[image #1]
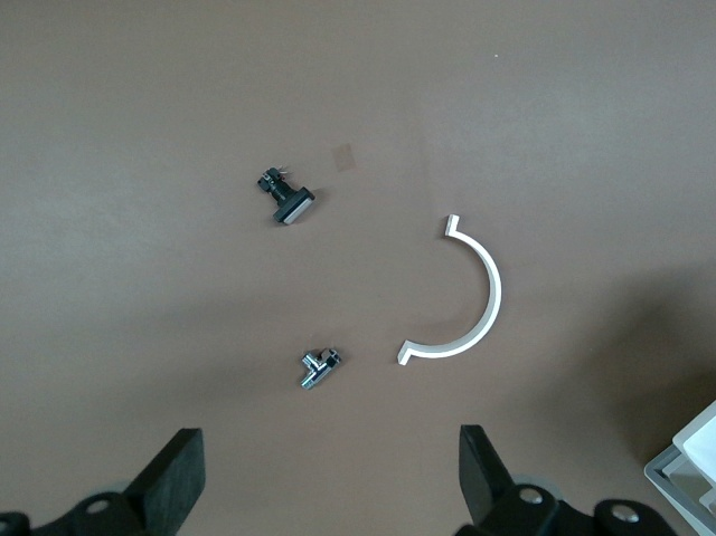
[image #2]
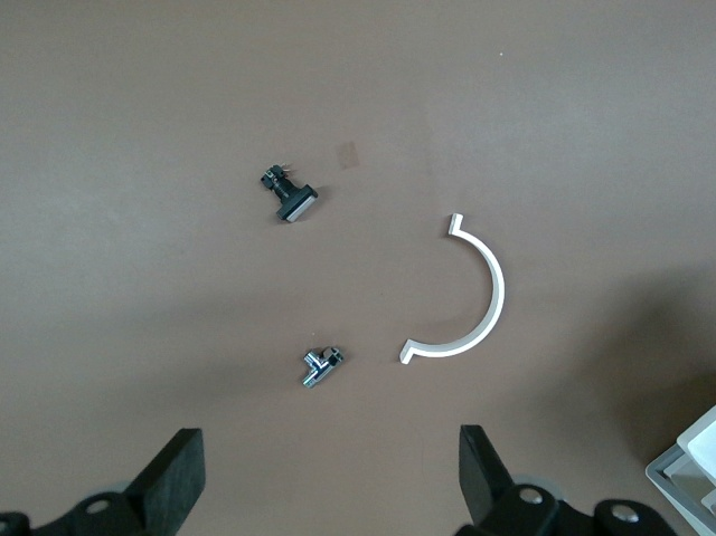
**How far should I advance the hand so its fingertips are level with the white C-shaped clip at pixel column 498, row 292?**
37.0 cm

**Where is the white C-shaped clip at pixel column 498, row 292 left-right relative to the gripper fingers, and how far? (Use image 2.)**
right 17.8 cm

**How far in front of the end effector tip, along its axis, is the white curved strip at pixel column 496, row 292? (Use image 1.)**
37.0 cm

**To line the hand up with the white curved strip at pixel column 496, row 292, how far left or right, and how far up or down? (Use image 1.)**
right 17.5 cm, up 0.5 cm

